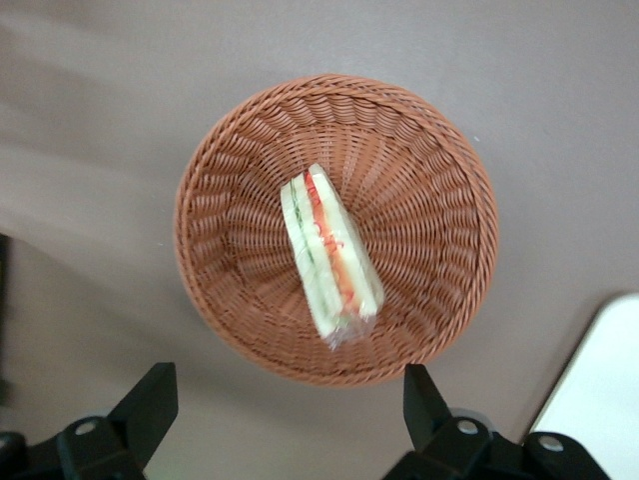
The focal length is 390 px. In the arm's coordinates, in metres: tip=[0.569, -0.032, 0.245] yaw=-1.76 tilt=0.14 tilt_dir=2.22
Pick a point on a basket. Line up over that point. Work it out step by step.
Basket: at (406, 174)
Where the gripper would land: (323, 261)
Gap right in the image ≈ 0.073 m
Gap up in the image ≈ 0.060 m
Image right, in the arm's axes = (cos(yaw), sin(yaw)) = (cos(-1.76), sin(-1.76)) = (-0.188, -0.982)
Image up, in the arm's axes = (-sin(yaw), cos(yaw)) = (0.982, -0.188)
Move = gap right * image right + gap up * image up = 0.073 * (-0.188, -0.982) + 0.060 * (0.982, -0.188) = (0.045, -0.083) m
New position = tip + move = (0.569, -0.032) + (0.045, -0.083) = (0.614, -0.115) m
Length of the move = sqrt(0.045^2 + (-0.083)^2) = 0.094 m
Lined up before the move (within 0.02 m)? 0.094 >= 0.02, so no
